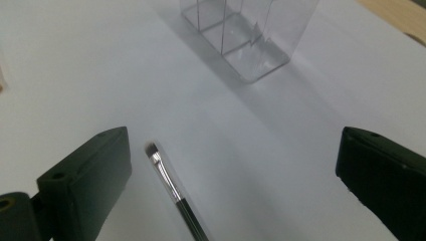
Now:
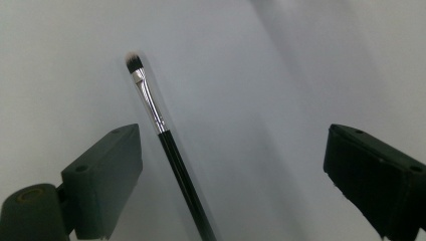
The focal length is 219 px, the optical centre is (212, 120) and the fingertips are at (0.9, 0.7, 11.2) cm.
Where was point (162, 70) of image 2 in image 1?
[173, 151]
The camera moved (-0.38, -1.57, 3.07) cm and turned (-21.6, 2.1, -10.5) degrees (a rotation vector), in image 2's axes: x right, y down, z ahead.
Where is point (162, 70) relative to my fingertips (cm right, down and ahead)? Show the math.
Match in image 1: (173, 151)
Lens distortion: small
With the camera's turn undone = (173, 151) rotated by (21.6, -2.1, 10.5) degrees = (166, 59)
Disparity in y = 59 - 70 = -11 px
Pixels from centre = 59 - 120 = -61 px
Depth = (focal length × move down - pixels from centre × move ahead) / disparity = (219 × (-1.57) - (-61) × 3.07) / (-11) = (-343.83 - (-187.27)) / (-11) = -156.56 / (-11) = 14.2 cm
Right of the camera = (x - centre x) × depth / focal length = (162 - 212) × 14.2 / 219 = -3.2 cm
Down from the camera = (y - centre y) × depth / focal length = (70 - 120) × 14.2 / 219 = -3.2 cm
Offset = (right, down, depth) - fingertips = (-3.2, -3.2, 14.2) - (0.9, 0.7, 11.2) = (-4.1, -3.9, 3.0) cm
Between the fingers? no
